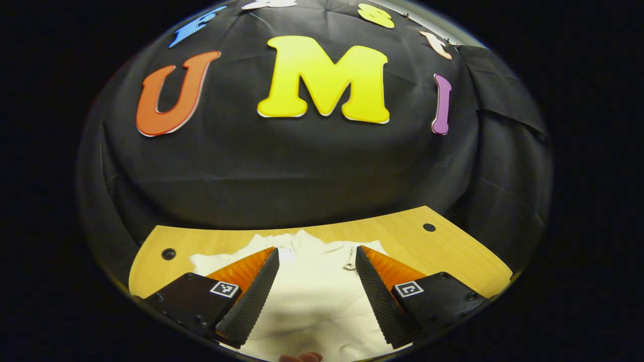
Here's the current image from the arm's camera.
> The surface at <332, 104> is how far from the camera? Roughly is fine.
33 cm
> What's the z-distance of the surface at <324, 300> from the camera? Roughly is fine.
22 cm
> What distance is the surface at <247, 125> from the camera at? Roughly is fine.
32 cm
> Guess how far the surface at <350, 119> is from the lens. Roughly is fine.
36 cm
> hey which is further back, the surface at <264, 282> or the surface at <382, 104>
the surface at <382, 104>
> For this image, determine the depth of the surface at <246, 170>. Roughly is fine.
36 cm
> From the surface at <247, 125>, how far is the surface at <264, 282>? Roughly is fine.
35 cm
